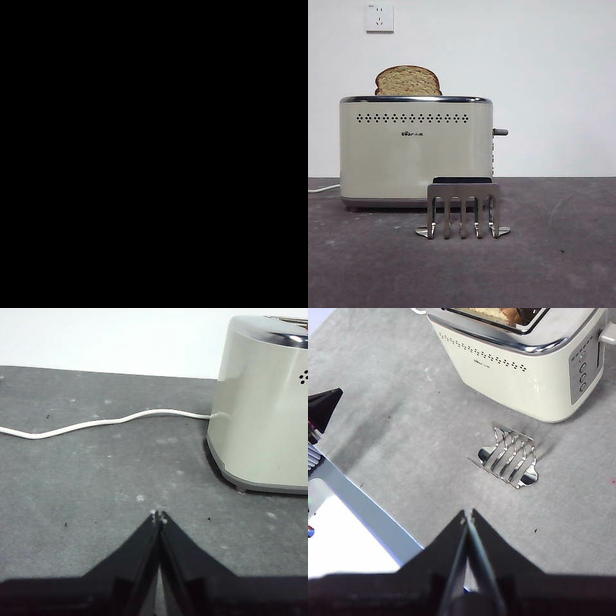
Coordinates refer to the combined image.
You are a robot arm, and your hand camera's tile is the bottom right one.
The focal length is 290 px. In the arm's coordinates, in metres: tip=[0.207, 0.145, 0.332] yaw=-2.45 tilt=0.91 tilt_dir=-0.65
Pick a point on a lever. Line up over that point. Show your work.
Lever: pixel (612, 334)
Spot straight below the gripper: (533, 595)
Offset right in the image ~ 0.138 m
Offset up in the image ~ 0.280 m
Image right, in the arm's axes = (cos(yaw), sin(yaw)) = (cos(-2.45), sin(-2.45)) = (-0.770, -0.638)
Image up, in the arm's axes = (-sin(yaw), cos(yaw)) = (0.638, -0.770)
Move = offset right * image right + offset up * image up = 0.138 * (-0.770, -0.638) + 0.280 * (0.638, -0.770) = (0.072, -0.304) m
New position = tip + move = (0.207, 0.145) + (0.072, -0.304) = (0.279, -0.159) m
Distance to move = sqrt(0.072**2 + (-0.304)**2) = 0.312 m
Lined up before the move (within 0.02 m)? 0.312 >= 0.02, so no
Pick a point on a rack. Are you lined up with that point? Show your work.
Rack: pixel (509, 459)
Spot straight below the gripper: (533, 595)
Offset right in the image ~ -0.017 m
Offset up in the image ~ 0.206 m
Image right, in the arm's axes = (cos(yaw), sin(yaw)) = (cos(-2.45), sin(-2.45)) = (-0.770, -0.638)
Image up, in the arm's axes = (-sin(yaw), cos(yaw)) = (0.638, -0.770)
Move = offset right * image right + offset up * image up = -0.017 * (-0.770, -0.638) + 0.206 * (0.638, -0.770) = (0.145, -0.148) m
New position = tip + move = (0.207, 0.145) + (0.145, -0.148) = (0.352, -0.003) m
Distance to move = sqrt(0.145**2 + (-0.148)**2) = 0.207 m
Lined up (within 0.02 m)? 0.207 >= 0.02, so no
